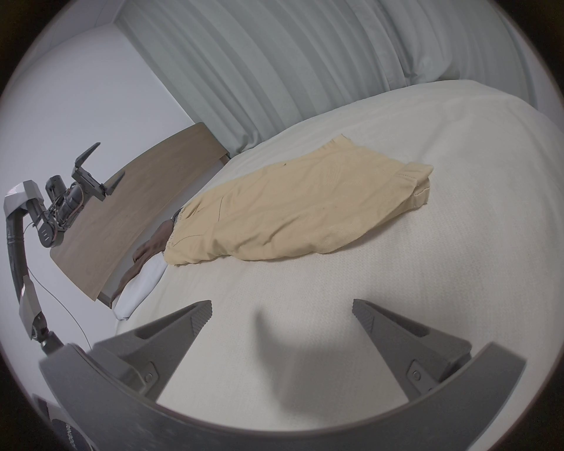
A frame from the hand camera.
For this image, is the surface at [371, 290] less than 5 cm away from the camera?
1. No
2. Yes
1.

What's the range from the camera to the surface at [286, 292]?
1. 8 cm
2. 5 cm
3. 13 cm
3.

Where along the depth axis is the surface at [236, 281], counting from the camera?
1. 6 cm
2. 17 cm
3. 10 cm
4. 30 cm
2.

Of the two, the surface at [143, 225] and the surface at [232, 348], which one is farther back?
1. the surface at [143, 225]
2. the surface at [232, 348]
1.

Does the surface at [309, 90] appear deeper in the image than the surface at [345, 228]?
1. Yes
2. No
1.

